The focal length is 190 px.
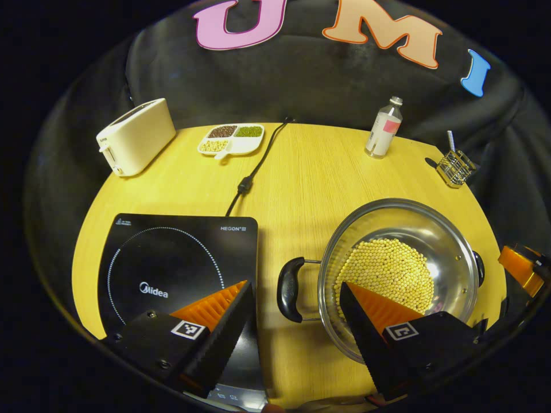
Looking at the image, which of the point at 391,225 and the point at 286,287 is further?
the point at 391,225

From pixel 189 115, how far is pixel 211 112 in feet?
0.274

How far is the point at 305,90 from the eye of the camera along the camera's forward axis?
39.1 centimetres

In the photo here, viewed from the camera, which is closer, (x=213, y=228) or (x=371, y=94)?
(x=213, y=228)

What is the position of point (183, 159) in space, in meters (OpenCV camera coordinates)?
(-0.226, -0.128, 0.392)

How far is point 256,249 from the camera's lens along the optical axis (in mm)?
206

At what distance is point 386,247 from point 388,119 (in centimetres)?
30.6

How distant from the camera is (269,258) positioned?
0.248 m

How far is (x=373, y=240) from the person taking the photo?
0.240 meters

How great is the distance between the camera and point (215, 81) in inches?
15.19

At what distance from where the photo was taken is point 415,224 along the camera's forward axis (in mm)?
217

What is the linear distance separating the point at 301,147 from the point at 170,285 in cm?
40.3

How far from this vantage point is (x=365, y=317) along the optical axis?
0.082 meters

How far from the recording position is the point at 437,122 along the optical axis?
34.3cm

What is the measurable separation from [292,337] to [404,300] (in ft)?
0.538

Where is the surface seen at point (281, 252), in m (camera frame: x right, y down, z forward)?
(0.008, 0.075, 0.255)

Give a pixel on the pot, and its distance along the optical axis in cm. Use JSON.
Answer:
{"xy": [398, 275], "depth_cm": 20.2}
